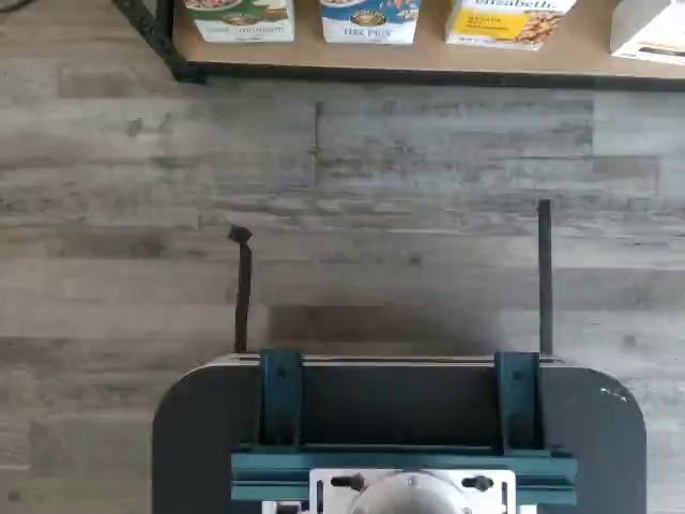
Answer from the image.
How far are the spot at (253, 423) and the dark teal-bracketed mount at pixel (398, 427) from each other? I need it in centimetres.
~14.8 cm
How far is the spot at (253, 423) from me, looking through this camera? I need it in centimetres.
I'd say 65.6 cm.
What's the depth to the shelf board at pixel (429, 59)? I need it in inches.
I'd estimate 36.0 in.
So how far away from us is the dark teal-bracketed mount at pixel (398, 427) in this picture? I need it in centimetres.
65.6 cm.
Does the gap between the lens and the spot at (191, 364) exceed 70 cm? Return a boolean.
True
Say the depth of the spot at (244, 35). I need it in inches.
About 35.0 in from the camera.
